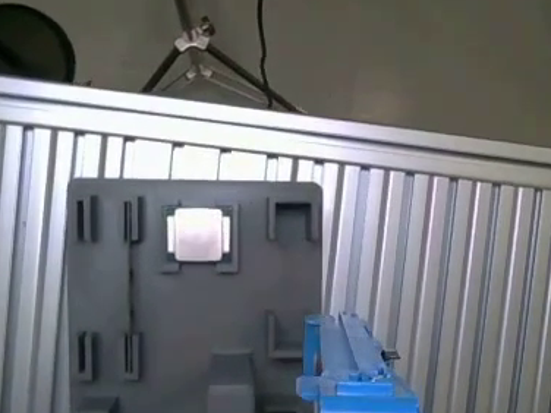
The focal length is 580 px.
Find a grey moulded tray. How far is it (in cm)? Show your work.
Pixel: (195, 274)
Edge pixels: (69, 312), (314, 312)
Size in the image = 314 - 69 = 245 px
Physical size ~ 19.7 cm
Distance from the camera = focal length * physical size / size in the image = 580 * 19.7 / 245 = 46.6 cm
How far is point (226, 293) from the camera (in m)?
0.478
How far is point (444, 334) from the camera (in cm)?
51.3
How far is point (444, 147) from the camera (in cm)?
50.8
